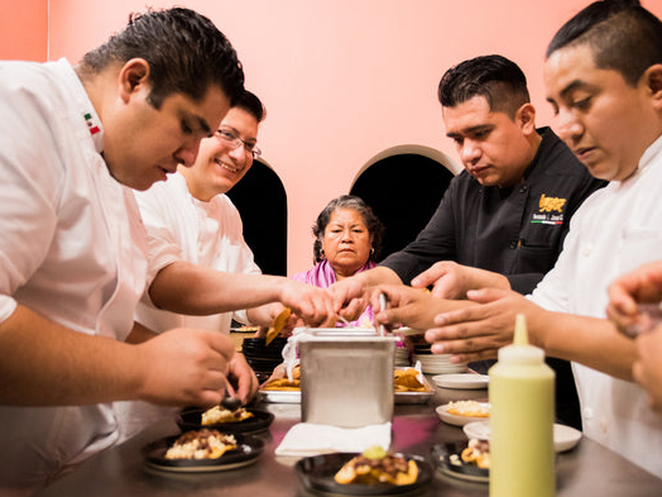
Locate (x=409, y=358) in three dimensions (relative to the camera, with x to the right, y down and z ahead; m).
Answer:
(0.32, 0.44, 2.41)

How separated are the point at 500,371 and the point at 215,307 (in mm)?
1371

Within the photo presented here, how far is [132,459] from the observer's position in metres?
1.12

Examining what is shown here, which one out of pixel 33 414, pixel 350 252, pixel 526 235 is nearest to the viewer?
pixel 33 414

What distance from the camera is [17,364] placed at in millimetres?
1028

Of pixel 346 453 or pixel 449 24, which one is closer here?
pixel 346 453

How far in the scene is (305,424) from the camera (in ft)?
4.25

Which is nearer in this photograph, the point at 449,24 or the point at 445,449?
the point at 445,449

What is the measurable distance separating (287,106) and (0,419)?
3.76 metres

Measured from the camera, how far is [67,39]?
16.3ft

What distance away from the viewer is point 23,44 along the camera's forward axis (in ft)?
15.4

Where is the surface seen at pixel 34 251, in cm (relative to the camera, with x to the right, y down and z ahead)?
(-57, 0, 116)

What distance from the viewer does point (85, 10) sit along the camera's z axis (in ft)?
16.2

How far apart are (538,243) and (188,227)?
1598 millimetres

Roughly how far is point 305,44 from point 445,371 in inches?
132

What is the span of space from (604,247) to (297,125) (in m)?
3.51

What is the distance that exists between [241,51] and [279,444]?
13.5 feet

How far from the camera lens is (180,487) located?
0.97 m

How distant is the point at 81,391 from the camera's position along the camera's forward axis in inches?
43.0

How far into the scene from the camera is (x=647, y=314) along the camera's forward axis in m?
0.60

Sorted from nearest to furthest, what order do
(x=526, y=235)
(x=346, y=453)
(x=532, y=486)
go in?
(x=532, y=486), (x=346, y=453), (x=526, y=235)

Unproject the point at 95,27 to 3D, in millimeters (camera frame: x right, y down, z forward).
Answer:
(-1926, -1808, 4923)

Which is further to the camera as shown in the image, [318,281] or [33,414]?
[318,281]
